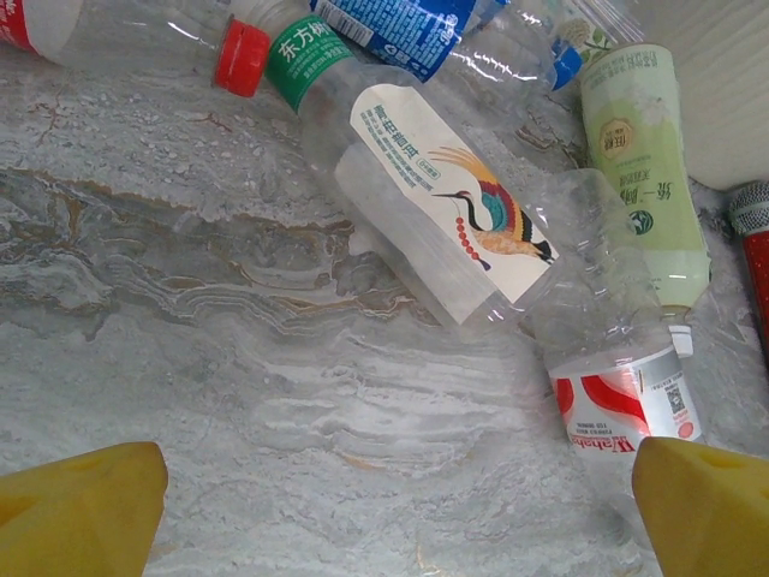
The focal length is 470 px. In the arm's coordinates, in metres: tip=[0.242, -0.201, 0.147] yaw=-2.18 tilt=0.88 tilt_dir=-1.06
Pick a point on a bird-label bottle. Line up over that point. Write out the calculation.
Bird-label bottle: pixel (445, 210)
Spot straight below the gripper: (256, 454)
Offset right in the picture ≈ 0.061 m
Offset up in the picture ≈ 0.103 m
Picture right, in the arm's axes = (cos(yaw), sin(yaw)) = (cos(-2.18), sin(-2.18)) = (-0.572, -0.820)
Picture up, in the arm's axes = (-sin(yaw), cos(yaw)) = (0.820, -0.572)
Move = offset right × picture right + offset up × picture up = 0.061 × (-0.572, -0.820) + 0.103 × (0.820, -0.572) = (0.050, -0.109) m
Goal = tip + move = (0.242, -0.201) + (0.050, -0.109) = (0.292, -0.310) m
Length of the move = √(0.050² + (-0.109)²) = 0.120 m
Lined up before moving (within 0.02 m)? 0.120 ≥ 0.02, so no
